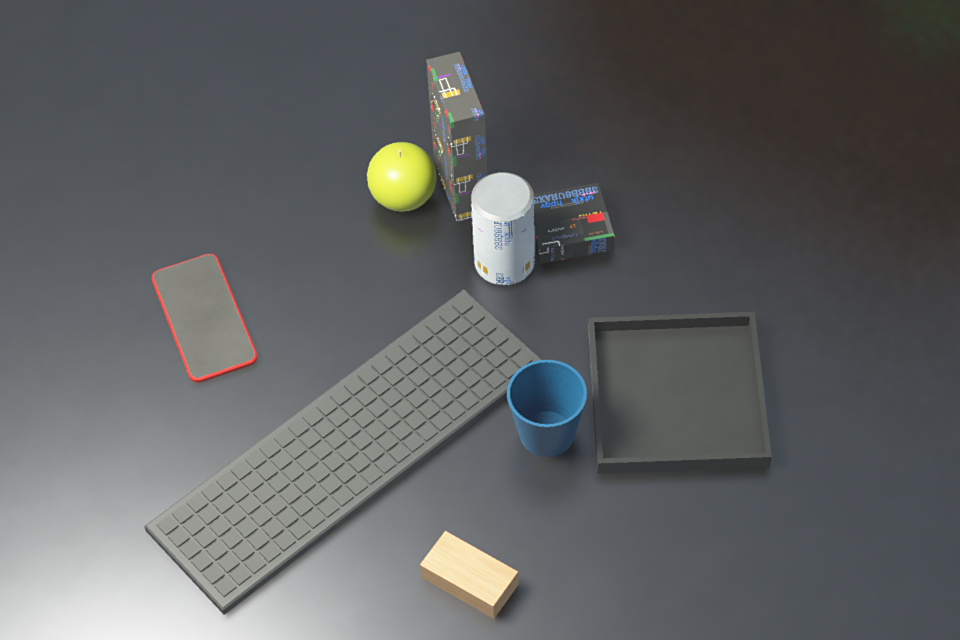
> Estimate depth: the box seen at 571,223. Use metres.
2.4
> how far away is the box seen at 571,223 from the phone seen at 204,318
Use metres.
0.4
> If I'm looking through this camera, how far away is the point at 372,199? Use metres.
2.5
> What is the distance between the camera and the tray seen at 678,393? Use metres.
2.3
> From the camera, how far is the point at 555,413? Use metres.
2.3
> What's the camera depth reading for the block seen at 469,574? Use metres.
2.2
